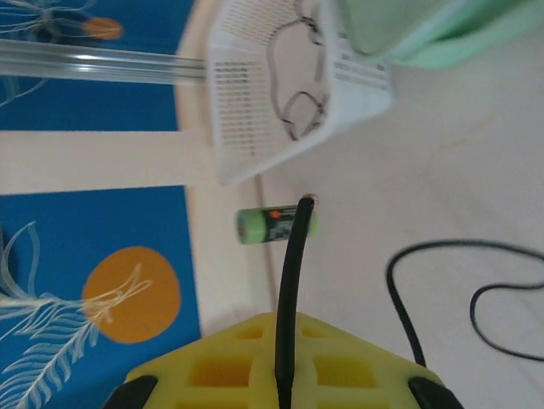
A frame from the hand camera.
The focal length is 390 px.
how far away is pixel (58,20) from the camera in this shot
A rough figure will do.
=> 60 cm
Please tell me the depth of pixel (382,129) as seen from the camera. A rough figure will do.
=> 43 cm
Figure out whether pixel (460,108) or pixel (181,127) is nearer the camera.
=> pixel (460,108)
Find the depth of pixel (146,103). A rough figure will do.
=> 75 cm
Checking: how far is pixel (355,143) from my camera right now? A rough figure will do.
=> 47 cm
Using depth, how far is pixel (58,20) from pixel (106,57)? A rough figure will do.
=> 11 cm
